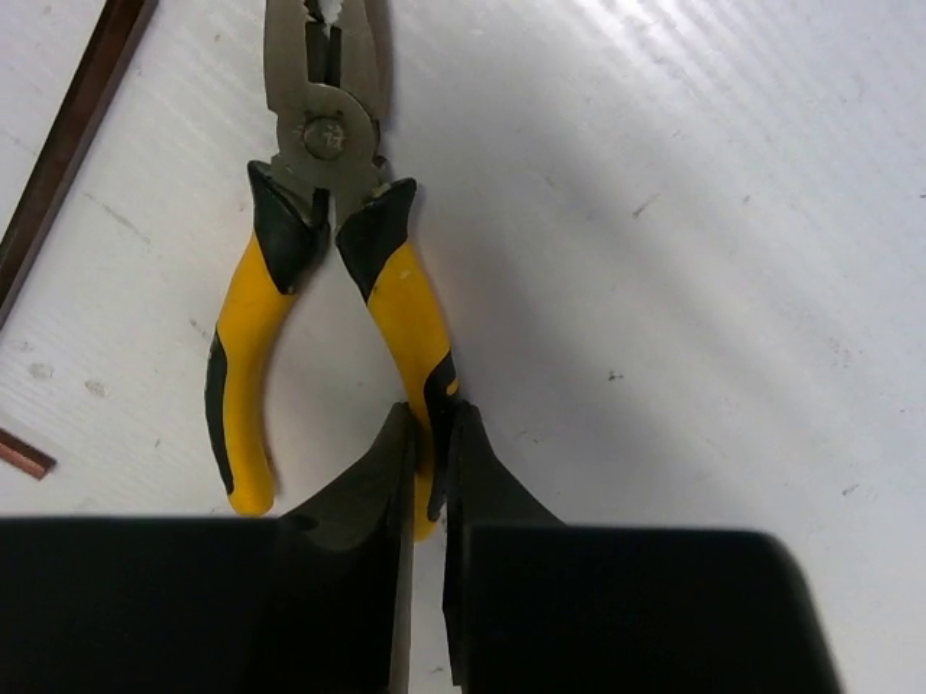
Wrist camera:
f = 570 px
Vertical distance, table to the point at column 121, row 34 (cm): 0.0
